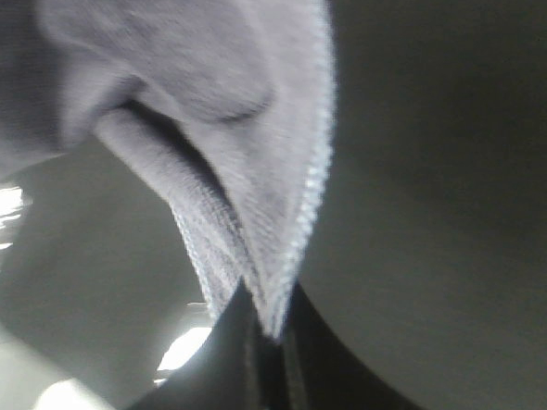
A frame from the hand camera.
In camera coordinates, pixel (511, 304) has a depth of 0.295 metres.
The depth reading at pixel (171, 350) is 0.387 metres.
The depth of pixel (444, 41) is 0.313 metres.
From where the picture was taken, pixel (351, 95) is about 0.338 metres away.
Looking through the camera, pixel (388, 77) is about 0.328 metres away.
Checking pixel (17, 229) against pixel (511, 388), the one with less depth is pixel (511, 388).
